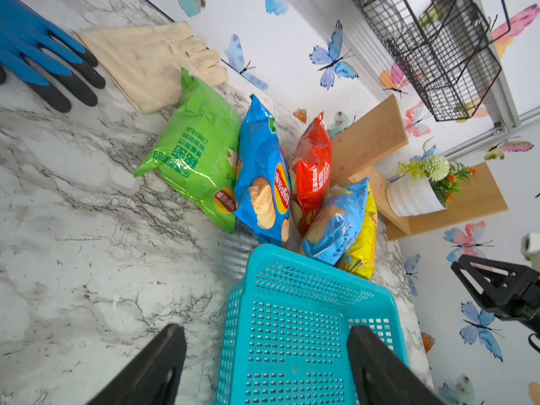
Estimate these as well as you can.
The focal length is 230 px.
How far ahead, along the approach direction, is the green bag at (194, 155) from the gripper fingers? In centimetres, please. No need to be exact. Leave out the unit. 23
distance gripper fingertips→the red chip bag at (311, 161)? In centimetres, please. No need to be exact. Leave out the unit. 34
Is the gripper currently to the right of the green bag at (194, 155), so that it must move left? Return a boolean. true
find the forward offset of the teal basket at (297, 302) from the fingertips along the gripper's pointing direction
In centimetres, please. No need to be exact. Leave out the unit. 23
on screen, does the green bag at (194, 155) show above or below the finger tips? above
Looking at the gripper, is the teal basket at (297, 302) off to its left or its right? right
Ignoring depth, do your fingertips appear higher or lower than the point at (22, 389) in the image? higher
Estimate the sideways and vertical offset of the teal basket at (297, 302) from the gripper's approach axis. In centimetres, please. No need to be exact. right 6 / down 24
